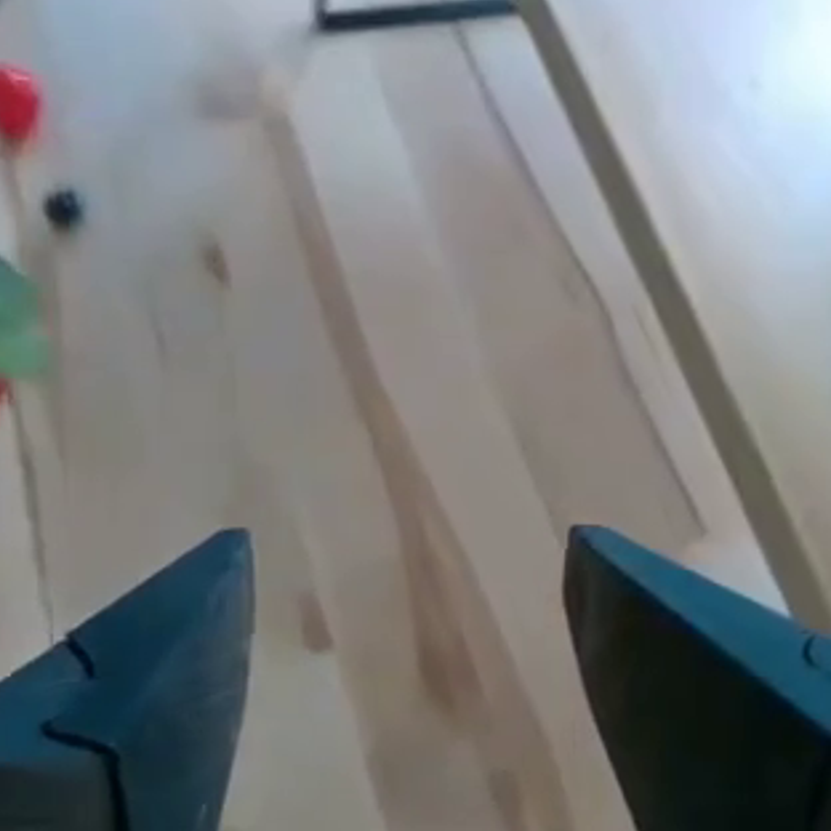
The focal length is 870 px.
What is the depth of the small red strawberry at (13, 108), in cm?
32.5
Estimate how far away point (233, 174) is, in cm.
35.5
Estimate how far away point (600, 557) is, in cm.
9.8
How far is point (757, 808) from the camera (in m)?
0.069
